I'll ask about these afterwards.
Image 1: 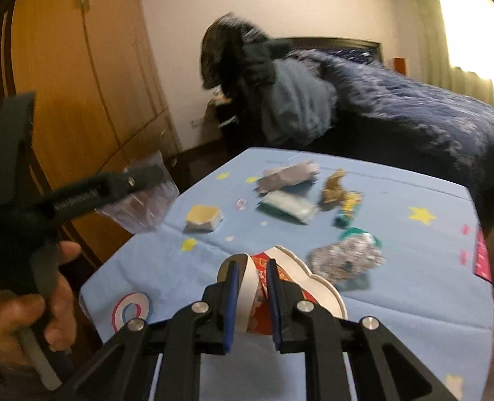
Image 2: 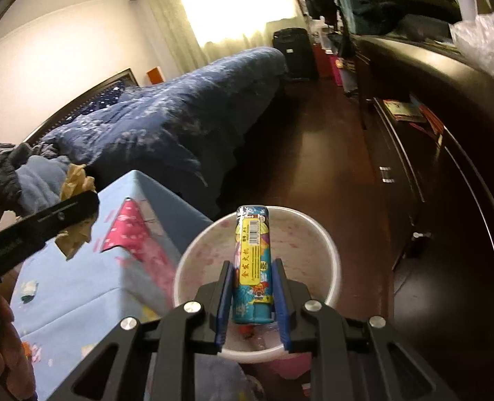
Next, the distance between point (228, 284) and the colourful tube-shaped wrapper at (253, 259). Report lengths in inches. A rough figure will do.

1 inch

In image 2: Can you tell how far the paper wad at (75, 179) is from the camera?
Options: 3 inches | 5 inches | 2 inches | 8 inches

5 inches

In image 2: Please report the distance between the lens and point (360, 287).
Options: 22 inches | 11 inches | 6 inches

22 inches

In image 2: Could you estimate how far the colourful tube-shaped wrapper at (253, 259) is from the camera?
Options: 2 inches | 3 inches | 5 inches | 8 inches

5 inches

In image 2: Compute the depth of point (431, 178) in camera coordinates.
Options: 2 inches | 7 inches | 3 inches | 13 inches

13 inches

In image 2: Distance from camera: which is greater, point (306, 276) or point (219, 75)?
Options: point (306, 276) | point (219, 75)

point (219, 75)

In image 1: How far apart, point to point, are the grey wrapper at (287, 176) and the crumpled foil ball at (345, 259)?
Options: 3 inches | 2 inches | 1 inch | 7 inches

7 inches

